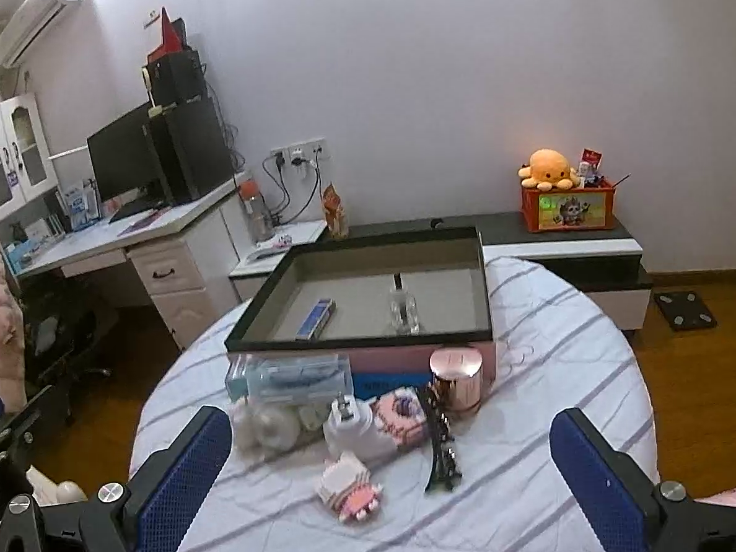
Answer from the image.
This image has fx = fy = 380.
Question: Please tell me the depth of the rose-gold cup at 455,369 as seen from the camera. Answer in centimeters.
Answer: Roughly 31.1 cm from the viewpoint.

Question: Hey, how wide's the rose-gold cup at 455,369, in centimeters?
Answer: It measures about 3.9 cm.

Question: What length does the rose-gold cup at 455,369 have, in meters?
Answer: 0.056 m, roughly.

